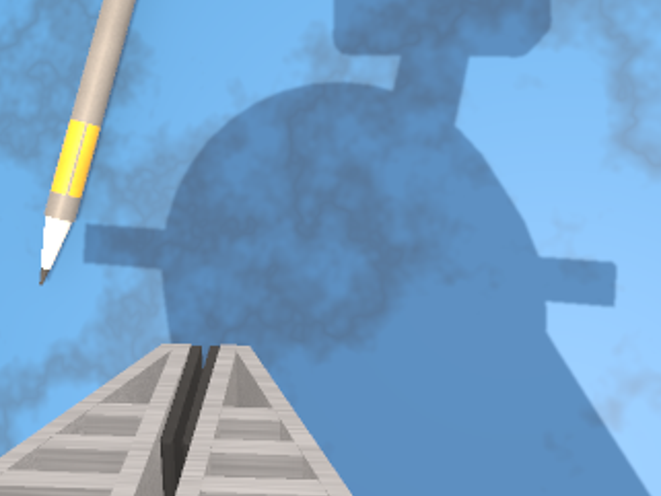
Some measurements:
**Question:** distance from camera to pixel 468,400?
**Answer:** about 212 millimeters

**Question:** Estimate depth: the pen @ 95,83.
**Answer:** about 227 millimeters

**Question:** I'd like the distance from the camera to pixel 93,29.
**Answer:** about 237 millimeters

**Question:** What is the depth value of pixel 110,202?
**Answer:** about 234 millimeters

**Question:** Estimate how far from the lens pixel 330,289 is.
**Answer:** about 220 millimeters

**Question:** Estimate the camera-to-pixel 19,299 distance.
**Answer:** about 240 millimeters

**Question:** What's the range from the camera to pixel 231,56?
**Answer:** about 227 millimeters

